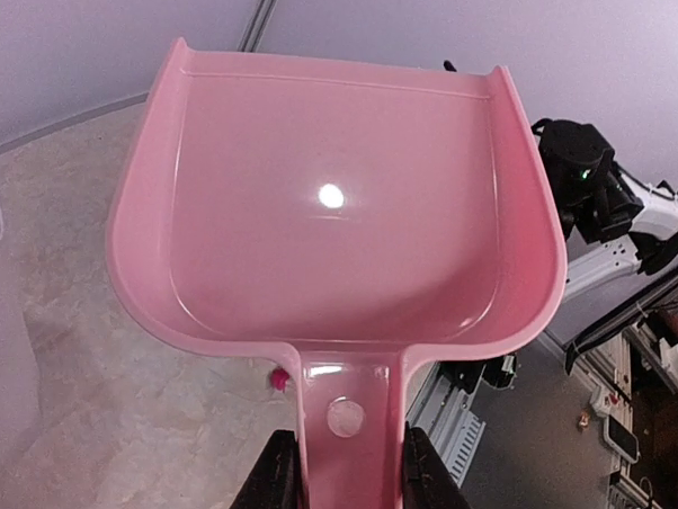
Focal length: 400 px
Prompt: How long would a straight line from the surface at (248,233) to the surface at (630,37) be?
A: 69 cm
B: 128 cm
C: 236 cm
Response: A

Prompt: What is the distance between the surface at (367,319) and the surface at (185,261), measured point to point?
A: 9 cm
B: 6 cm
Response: B

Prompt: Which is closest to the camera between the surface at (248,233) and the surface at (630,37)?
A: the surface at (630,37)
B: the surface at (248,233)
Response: B

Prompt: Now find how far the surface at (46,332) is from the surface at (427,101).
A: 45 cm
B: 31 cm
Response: A

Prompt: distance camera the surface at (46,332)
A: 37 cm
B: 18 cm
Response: A

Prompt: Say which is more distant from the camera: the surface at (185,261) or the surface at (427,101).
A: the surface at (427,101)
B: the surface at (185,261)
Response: A

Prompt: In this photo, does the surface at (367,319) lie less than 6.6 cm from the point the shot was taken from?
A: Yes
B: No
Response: B

